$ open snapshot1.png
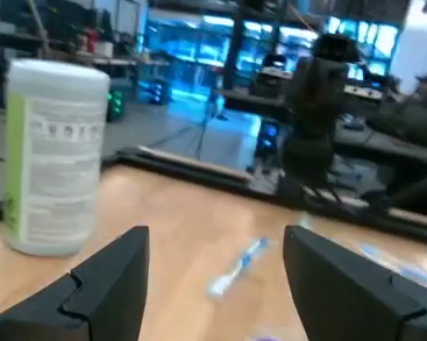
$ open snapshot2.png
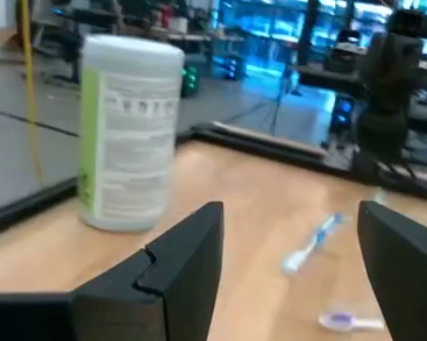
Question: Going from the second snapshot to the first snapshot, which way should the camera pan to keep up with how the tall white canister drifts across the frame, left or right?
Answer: left

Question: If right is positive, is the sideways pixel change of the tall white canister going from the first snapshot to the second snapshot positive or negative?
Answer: positive

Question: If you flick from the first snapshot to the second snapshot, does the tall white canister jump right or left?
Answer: right

